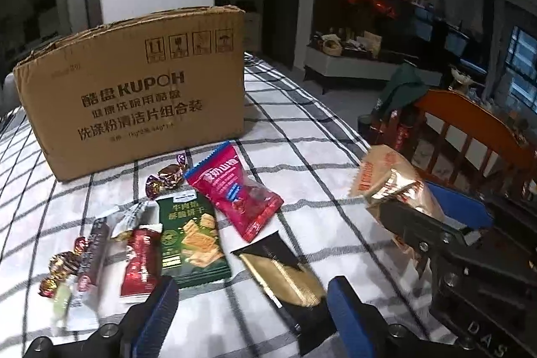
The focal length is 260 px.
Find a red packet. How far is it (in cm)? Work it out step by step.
Pixel: (247, 202)
Edge pixels: (205, 159), (267, 221)
Size in the image = sqrt((267 - 205)**2 + (221 - 159)**2) = 88 px
Physical size ~ 7.3 cm
Distance from the camera = focal length * physical size / size in the image = 260 * 7.3 / 88 = 21.6 cm
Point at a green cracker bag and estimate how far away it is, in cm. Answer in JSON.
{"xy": [193, 257], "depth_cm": 18.3}
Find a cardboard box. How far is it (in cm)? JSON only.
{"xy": [121, 92], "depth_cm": 20.3}
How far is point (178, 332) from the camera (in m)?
0.155
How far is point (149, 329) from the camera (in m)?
0.078
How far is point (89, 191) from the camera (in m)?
0.240
